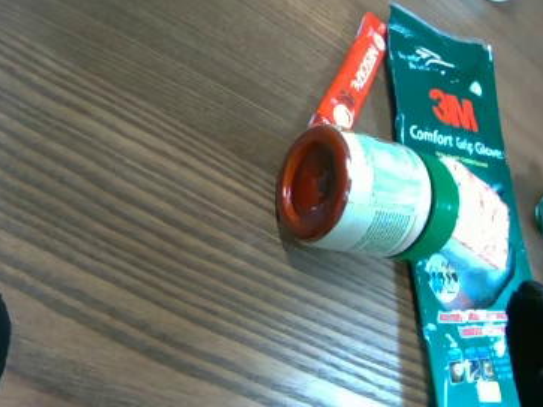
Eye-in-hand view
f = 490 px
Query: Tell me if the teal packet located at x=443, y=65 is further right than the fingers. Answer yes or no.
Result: yes
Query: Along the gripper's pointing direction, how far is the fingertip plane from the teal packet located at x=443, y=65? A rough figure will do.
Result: About 317 millimetres along the axis.
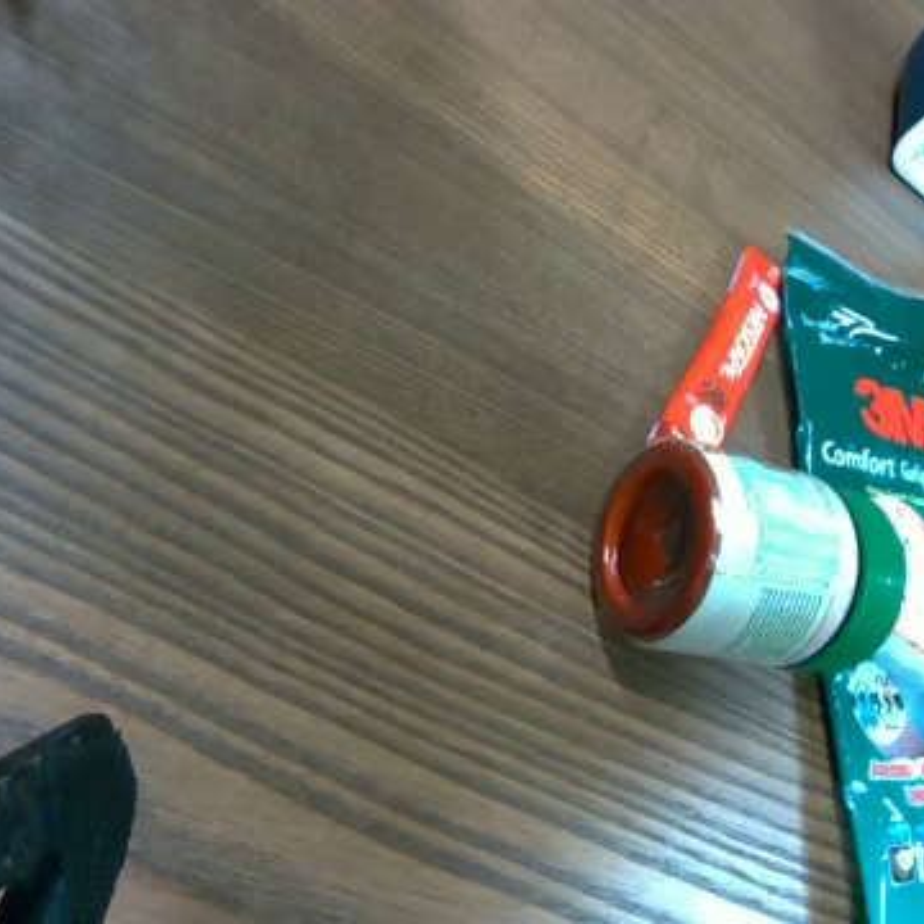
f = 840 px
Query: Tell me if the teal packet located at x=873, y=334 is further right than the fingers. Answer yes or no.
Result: yes
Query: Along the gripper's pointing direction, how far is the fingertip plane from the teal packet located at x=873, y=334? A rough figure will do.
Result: About 317 millimetres along the axis.
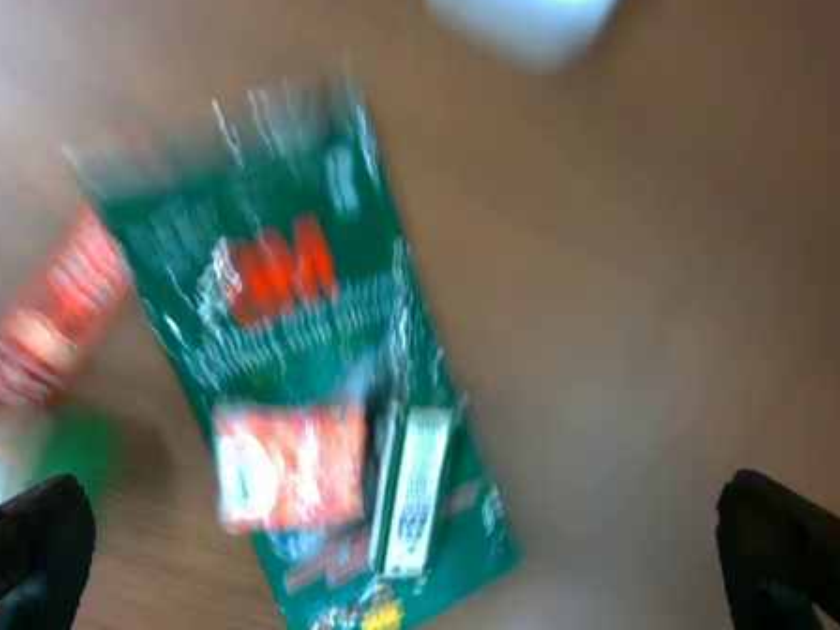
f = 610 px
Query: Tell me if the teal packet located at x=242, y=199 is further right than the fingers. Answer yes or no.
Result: no
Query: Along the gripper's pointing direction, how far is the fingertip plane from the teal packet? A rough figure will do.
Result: About 226 millimetres along the axis.
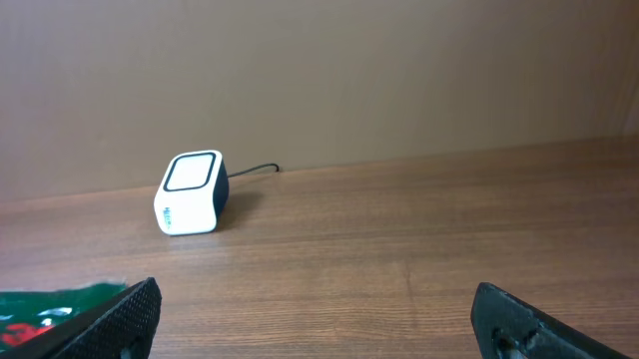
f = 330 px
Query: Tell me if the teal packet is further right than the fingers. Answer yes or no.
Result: no
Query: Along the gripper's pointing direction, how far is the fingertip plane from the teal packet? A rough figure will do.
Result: About 201 millimetres along the axis.
